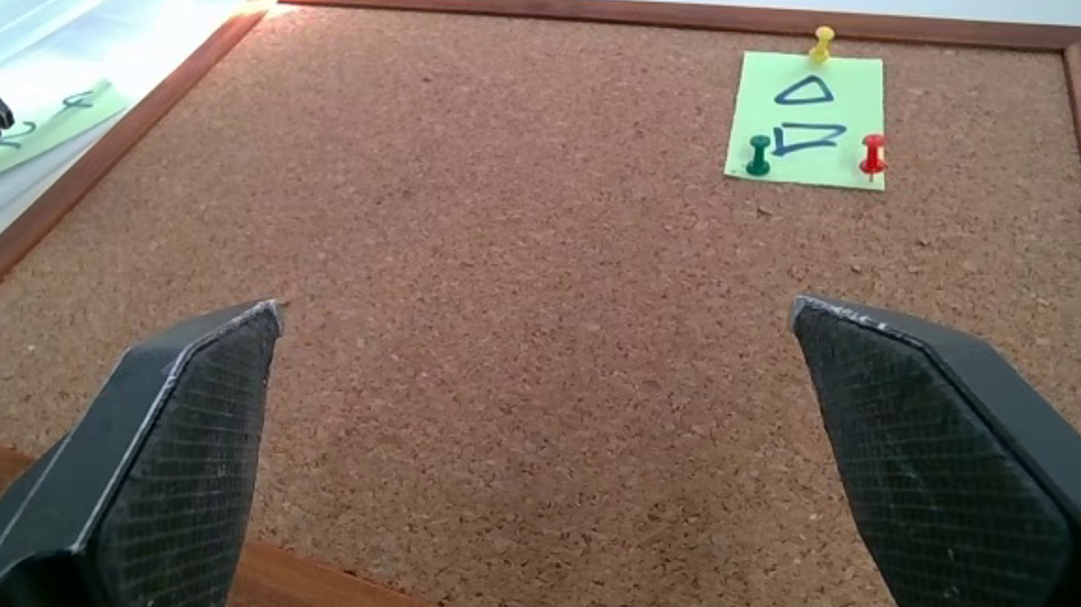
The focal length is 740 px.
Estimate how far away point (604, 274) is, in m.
0.23
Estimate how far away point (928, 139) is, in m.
0.25
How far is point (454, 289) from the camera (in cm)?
23.9
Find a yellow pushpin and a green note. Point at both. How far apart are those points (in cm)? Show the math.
Yellow pushpin: pixel (823, 40), depth: about 28.7 cm
Green note: pixel (808, 120), depth: about 26.7 cm
Offset across the image: about 3.9 cm
Depth offset = 28.7 - 26.7 = 2.0 cm
Straight-line distance = sqrt(offset across the image^2 + depth offset^2) = sqrt(3.9^2 + 2.0^2) = 4.4 cm
